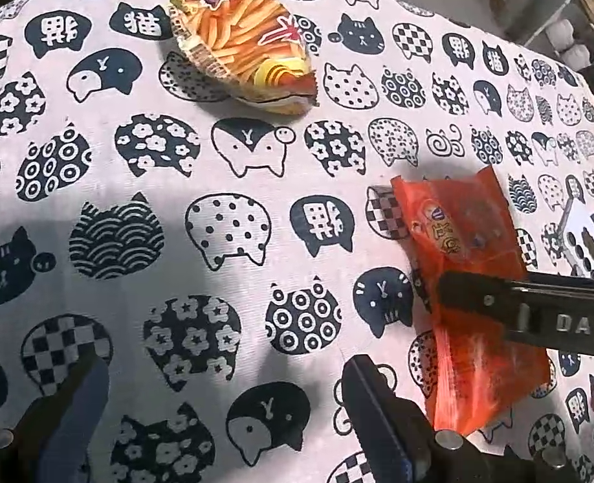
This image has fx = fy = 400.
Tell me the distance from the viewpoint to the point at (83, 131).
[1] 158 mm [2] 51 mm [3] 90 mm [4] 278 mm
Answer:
[1]
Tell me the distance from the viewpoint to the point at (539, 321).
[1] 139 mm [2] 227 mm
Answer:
[1]
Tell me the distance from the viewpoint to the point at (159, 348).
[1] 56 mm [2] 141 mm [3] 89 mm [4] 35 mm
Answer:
[2]
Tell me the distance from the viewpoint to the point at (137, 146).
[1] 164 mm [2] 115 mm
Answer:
[1]
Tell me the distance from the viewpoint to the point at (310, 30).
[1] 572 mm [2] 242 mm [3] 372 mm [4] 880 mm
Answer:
[2]
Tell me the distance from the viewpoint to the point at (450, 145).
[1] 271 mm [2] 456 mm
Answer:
[1]
